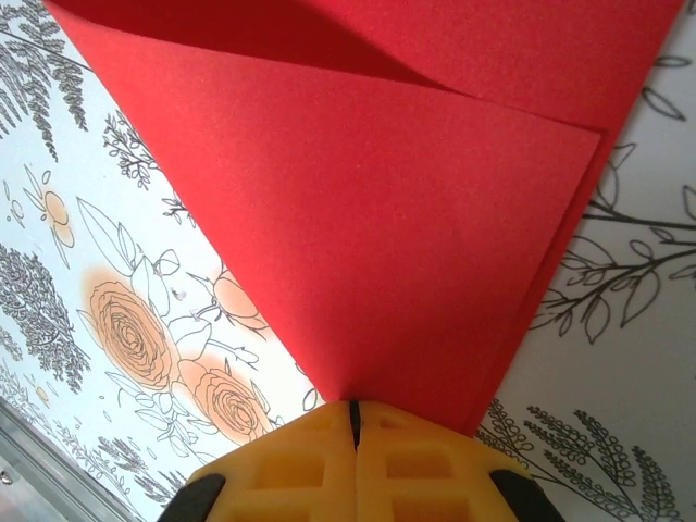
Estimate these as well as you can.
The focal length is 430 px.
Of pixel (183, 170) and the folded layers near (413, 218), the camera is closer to the folded layers near (413, 218).
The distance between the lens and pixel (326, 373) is 90mm.
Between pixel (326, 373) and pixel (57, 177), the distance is 95mm.
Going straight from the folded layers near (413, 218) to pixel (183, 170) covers 51mm.
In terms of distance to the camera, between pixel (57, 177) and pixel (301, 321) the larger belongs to pixel (57, 177).
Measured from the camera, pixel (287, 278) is 85mm away.
